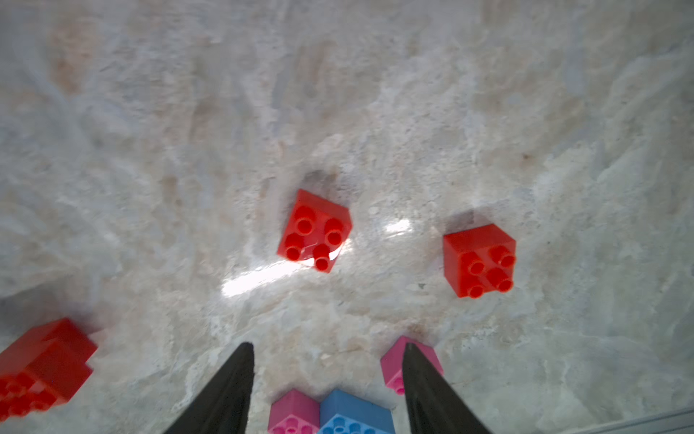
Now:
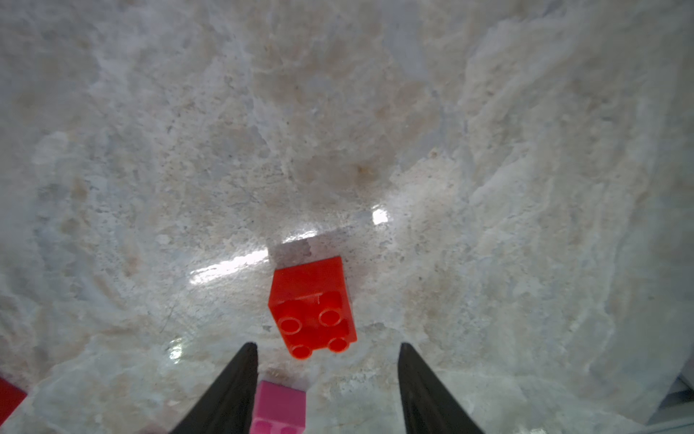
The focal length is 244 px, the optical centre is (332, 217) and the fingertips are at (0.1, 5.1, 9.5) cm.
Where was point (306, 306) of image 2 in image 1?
[485, 255]
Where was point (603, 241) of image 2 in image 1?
out of view
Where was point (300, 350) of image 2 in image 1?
[477, 289]
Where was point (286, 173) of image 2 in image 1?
[474, 160]
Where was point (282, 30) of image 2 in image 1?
[499, 67]
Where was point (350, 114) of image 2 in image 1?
[527, 118]
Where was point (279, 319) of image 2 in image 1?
[470, 263]
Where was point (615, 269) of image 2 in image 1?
out of view
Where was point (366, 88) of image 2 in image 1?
[542, 101]
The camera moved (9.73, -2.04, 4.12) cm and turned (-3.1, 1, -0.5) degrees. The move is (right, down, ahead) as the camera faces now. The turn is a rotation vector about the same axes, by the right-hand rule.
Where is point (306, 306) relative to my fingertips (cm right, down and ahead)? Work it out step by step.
In image 1: (485, 255)
Lens distortion: small
With the camera's turn undone = (485, 255) rotated by (3.1, -1, 0.5) degrees = (478, 243)
Shift in x = 478 − 306 = 172 px
Pixels from centre = 478 − 332 = 146 px
Depth = (focal length × move right − pixels from centre × move ahead) / shift = (244 × 9.73 − 146 × 4.12) / 172 = (2374.12 − 601.52) / 172 = 1772.6 / 172 = 10.3 cm
Right of the camera ≈ -1.1 cm
Down from the camera ≈ 3.5 cm
Offset = (right, down, depth) − fingertips = (-1.1, 3.5, 10.3) − (0.1, 5.1, 9.5) = (-1.2, -1.6, 0.8) cm
Between the fingers? maybe
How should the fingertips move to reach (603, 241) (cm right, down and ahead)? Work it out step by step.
In image 1: out of view, so can't triangulate
Estimated depth ≈ 12.2 cm
Right of the camera ≈ 13.7 cm
Down from the camera ≈ 1.1 cm
Offset = (right, down, depth) − fingertips = (13.7, 1.1, 12.2) − (0.1, 5.1, 9.5) = (13.6, -4.0, 2.7) cm
Between the fingers? no
